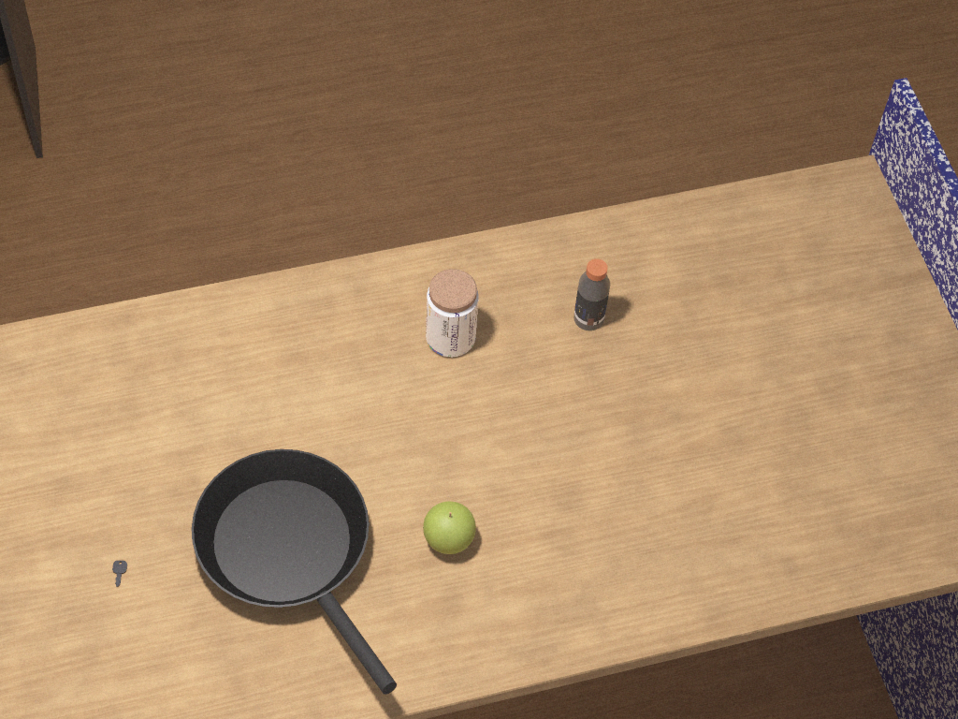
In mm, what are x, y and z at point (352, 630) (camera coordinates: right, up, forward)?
(-166, -354, 2430)

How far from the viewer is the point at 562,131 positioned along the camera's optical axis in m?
4.066

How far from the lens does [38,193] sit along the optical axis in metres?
3.920

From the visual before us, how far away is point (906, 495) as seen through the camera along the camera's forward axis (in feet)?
8.649

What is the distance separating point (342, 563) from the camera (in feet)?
8.334

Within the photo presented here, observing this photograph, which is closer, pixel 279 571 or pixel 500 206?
pixel 279 571

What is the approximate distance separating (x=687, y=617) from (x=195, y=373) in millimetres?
788

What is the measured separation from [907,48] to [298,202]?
1443mm

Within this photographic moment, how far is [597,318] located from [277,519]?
559 millimetres

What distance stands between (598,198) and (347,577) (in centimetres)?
167.5

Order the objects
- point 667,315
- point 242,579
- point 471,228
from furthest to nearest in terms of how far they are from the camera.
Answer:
point 471,228, point 667,315, point 242,579

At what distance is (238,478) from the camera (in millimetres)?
2580

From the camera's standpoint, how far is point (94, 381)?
2683 mm

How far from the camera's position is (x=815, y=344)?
276.8 cm

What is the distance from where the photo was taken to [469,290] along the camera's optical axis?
2635mm

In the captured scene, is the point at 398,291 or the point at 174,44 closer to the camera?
the point at 398,291

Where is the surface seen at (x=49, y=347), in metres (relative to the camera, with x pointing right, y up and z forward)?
(-0.627, 0.017, 2.711)
